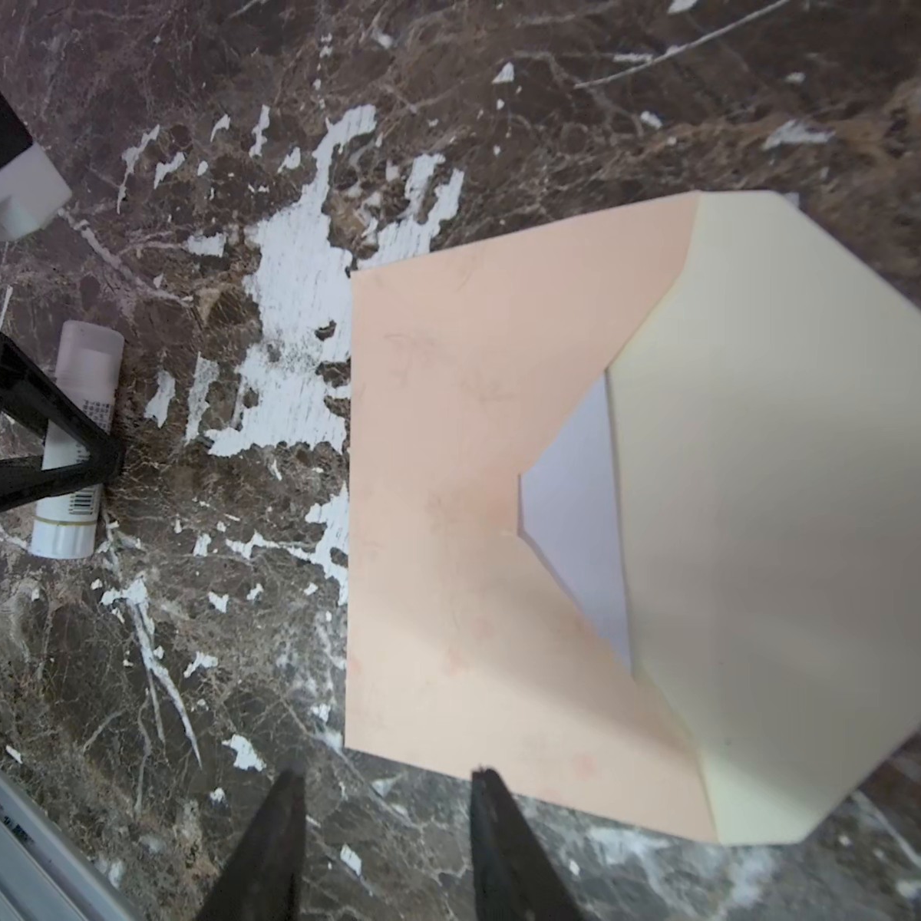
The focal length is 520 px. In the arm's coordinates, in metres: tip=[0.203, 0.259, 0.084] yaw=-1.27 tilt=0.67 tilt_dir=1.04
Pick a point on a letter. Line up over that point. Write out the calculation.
Letter: at (570, 496)
Going straight down, the gripper lands at: (492, 637)
Offset right in the picture ≈ 0.022 m
Offset up in the picture ≈ 0.041 m
Picture right, in the arm's axes = (cos(yaw), sin(yaw)) = (cos(-1.27), sin(-1.27)) = (0.296, -0.955)
Picture up, in the arm's axes = (-sin(yaw), cos(yaw)) = (0.955, 0.296)
Move = offset right × picture right + offset up × picture up = 0.022 × (0.296, -0.955) + 0.041 × (0.955, 0.296) = (0.046, -0.009) m
New position = tip + move = (0.203, 0.259) + (0.046, -0.009) = (0.249, 0.250) m
Length of the move = √(0.046² + (-0.009)²) = 0.047 m
Lined up before moving (within 0.02 m)? 0.047 ≥ 0.02, so no
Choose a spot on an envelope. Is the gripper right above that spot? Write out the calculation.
Envelope: at (463, 496)
Going straight down, the gripper lands at: (492, 637)
Offset right in the picture ≈ -0.010 m
Offset up in the picture ≈ 0.041 m
Picture right, in the arm's axes = (cos(yaw), sin(yaw)) = (cos(-1.27), sin(-1.27)) = (0.296, -0.955)
Picture up, in the arm's axes = (-sin(yaw), cos(yaw)) = (0.955, 0.296)
Move = offset right × picture right + offset up × picture up = -0.010 × (0.296, -0.955) + 0.041 × (0.955, 0.296) = (0.036, 0.022) m
New position = tip + move = (0.203, 0.259) + (0.036, 0.022) = (0.239, 0.281) m
Length of the move = √(0.036² + 0.022²) = 0.042 m
Lined up (within 0.02 m)? 0.042 ≥ 0.02, so no
